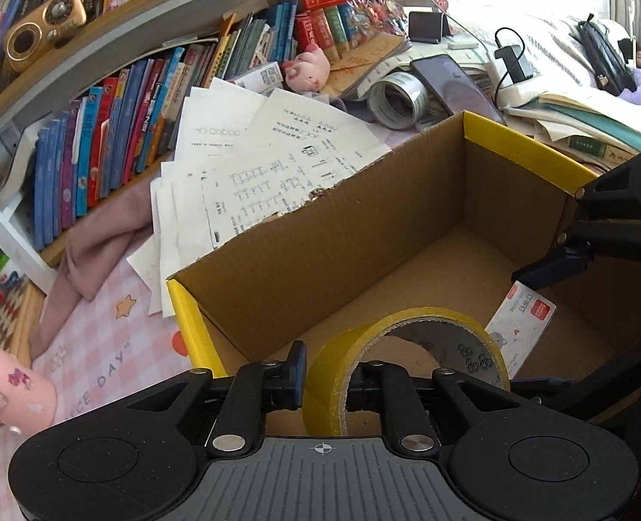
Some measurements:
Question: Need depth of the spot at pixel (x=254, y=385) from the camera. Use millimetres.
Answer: The spot at pixel (x=254, y=385) is at a depth of 84 millimetres.

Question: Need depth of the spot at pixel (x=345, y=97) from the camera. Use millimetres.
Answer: The spot at pixel (x=345, y=97) is at a depth of 485 millimetres.

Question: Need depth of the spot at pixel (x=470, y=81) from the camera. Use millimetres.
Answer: The spot at pixel (x=470, y=81) is at a depth of 389 millimetres.

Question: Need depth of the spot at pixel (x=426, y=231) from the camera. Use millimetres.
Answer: The spot at pixel (x=426, y=231) is at a depth of 266 millimetres.

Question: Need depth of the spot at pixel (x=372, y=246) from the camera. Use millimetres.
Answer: The spot at pixel (x=372, y=246) is at a depth of 238 millimetres.

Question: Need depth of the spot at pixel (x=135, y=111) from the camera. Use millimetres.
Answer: The spot at pixel (x=135, y=111) is at a depth of 440 millimetres.

